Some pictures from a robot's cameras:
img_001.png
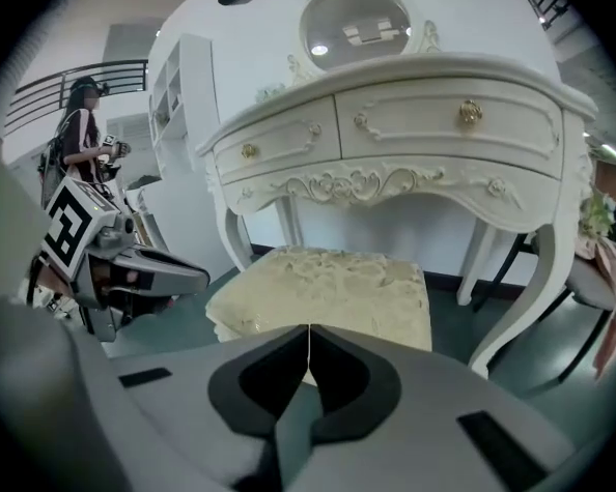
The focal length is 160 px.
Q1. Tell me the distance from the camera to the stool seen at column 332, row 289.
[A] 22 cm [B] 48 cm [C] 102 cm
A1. [A]

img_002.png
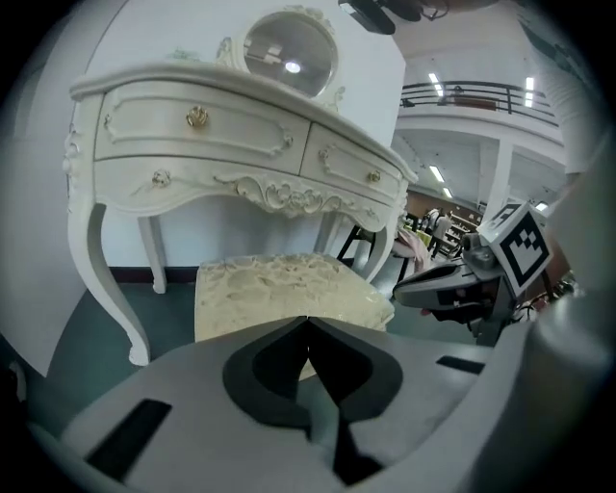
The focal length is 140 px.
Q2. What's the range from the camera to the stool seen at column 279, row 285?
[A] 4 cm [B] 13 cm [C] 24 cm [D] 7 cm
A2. [C]

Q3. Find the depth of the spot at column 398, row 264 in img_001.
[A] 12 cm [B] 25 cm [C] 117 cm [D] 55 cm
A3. [B]

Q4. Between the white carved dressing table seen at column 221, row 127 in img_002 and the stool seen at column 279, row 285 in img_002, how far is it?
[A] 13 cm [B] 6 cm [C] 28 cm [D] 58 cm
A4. [C]

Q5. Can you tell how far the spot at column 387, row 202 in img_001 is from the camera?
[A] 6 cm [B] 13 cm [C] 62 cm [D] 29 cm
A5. [C]

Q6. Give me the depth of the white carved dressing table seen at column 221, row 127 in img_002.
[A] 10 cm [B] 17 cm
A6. [B]

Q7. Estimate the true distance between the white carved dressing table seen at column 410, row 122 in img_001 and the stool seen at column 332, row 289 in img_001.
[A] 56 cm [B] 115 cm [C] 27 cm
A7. [C]

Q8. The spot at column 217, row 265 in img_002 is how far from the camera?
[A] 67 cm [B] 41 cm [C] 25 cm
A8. [C]

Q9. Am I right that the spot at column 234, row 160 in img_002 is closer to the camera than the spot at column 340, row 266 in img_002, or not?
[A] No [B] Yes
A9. [B]

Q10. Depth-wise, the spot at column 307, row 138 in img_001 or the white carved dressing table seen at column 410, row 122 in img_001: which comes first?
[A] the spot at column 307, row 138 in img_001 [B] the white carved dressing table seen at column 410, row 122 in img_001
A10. [B]

